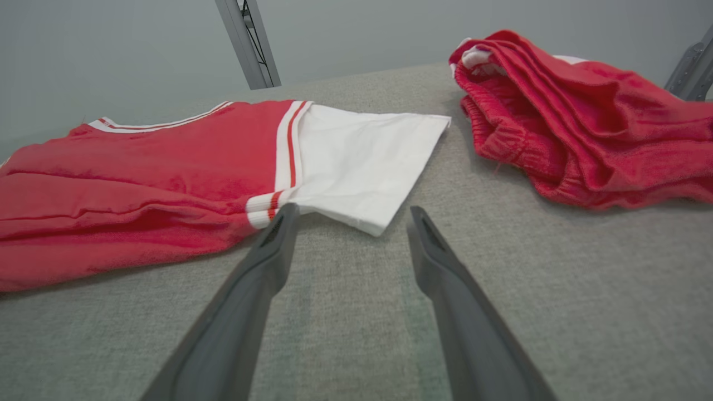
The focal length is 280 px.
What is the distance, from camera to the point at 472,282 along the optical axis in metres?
0.073

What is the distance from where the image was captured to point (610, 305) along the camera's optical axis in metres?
0.107

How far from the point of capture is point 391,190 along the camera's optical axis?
150mm

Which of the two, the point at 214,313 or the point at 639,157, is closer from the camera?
the point at 214,313

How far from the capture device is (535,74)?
14.7 cm

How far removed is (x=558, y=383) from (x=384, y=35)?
61.0 cm

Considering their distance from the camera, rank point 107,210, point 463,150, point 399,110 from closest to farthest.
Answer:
point 107,210 → point 463,150 → point 399,110

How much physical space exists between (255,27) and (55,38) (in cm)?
39.0

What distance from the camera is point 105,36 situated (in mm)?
507

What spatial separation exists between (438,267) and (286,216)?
5.3cm

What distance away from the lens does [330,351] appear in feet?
0.346

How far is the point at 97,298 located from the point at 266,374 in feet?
0.336

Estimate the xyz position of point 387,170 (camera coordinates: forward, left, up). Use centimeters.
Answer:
(16.1, -1.9, 1.6)

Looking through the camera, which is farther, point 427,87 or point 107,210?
point 427,87

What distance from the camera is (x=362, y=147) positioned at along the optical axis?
17.8 centimetres

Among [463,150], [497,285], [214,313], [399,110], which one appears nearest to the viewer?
[214,313]

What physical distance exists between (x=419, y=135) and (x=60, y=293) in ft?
0.729

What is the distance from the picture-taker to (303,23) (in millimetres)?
535

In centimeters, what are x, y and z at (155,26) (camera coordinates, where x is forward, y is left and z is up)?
(50.8, 38.3, 32.8)

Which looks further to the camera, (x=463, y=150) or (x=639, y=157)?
(x=463, y=150)

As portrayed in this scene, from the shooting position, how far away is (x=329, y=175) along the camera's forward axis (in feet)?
0.547

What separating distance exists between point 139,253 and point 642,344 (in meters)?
0.225

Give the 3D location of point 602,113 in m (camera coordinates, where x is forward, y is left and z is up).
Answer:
(0.121, -0.114, 0.038)
